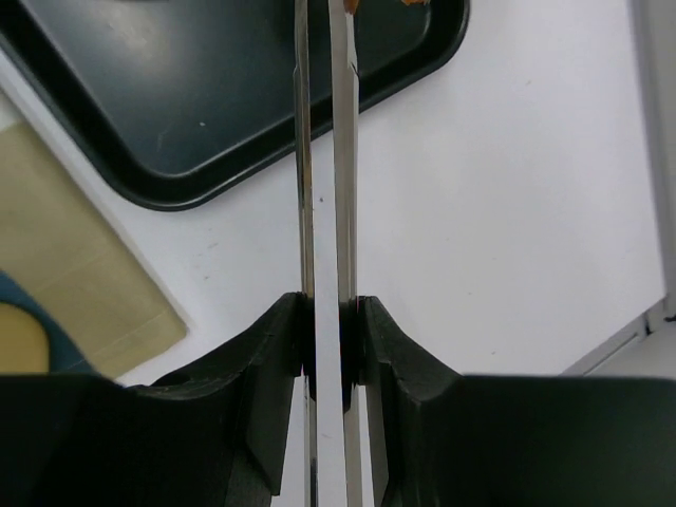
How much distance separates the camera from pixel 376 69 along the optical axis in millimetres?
267

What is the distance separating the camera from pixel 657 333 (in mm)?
478

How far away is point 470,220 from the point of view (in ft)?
1.08

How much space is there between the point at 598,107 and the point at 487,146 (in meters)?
0.11

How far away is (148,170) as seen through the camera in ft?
0.79

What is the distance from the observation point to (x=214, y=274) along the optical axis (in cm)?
27.5

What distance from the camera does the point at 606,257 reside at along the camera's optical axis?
1.301 feet

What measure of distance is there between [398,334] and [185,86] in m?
0.20

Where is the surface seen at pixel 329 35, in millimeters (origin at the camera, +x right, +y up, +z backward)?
(-11, 132, -253)

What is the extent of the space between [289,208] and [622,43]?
0.969ft

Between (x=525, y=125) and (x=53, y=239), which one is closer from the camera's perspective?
(x=53, y=239)

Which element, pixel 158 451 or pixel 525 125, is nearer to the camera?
pixel 158 451

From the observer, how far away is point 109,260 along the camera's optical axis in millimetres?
241

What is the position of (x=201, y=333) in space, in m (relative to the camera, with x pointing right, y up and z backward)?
(-0.101, -0.057, -0.285)

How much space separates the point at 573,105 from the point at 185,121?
0.956ft

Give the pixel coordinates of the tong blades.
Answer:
[343, 210]

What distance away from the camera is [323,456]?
34.3 cm

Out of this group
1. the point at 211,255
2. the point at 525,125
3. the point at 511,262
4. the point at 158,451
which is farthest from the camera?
the point at 511,262
